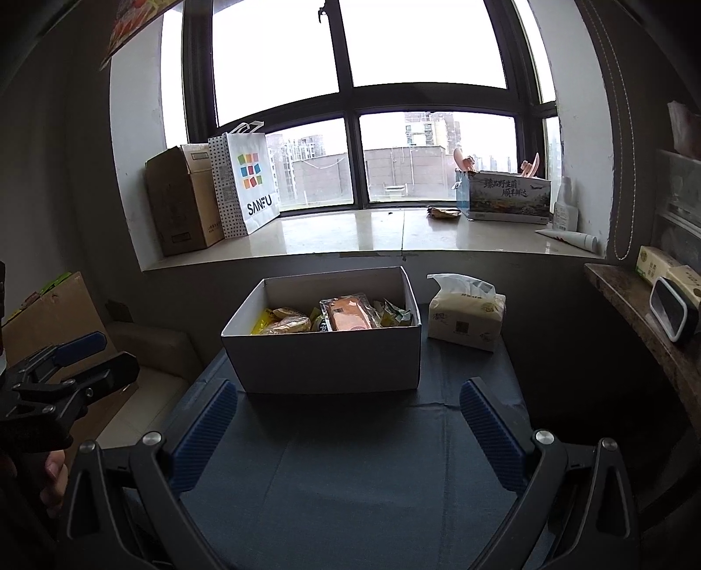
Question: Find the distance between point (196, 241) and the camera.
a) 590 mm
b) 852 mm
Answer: b)

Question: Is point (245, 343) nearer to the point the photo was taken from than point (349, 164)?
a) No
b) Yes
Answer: b)

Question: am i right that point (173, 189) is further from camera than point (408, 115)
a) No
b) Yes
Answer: a)

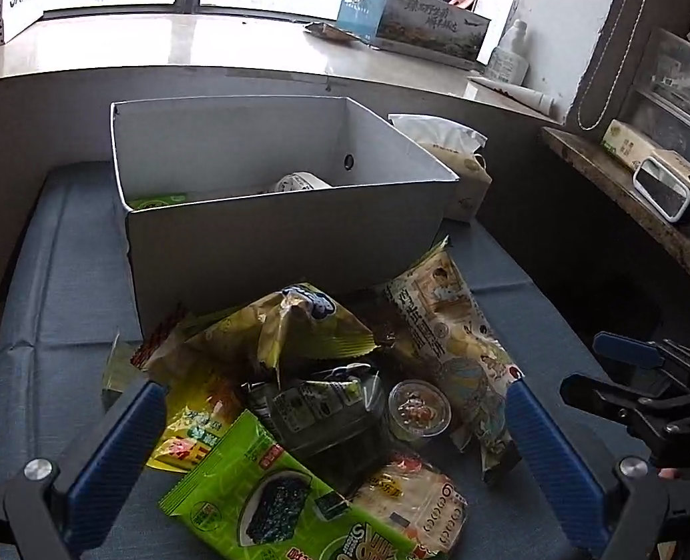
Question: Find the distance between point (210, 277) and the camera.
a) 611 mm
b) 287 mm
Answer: b)

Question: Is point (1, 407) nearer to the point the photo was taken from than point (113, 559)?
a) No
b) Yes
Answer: a)

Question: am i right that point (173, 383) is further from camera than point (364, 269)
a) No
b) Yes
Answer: a)

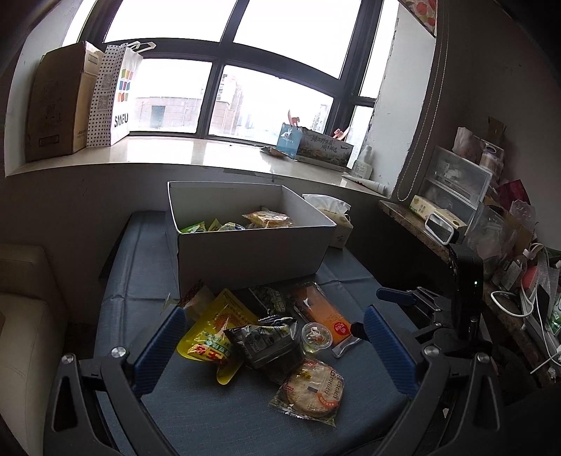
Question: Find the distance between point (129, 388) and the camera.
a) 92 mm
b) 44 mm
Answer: b)

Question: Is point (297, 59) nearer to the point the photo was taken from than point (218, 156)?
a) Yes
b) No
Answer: b)

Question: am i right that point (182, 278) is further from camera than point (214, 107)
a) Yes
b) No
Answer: b)

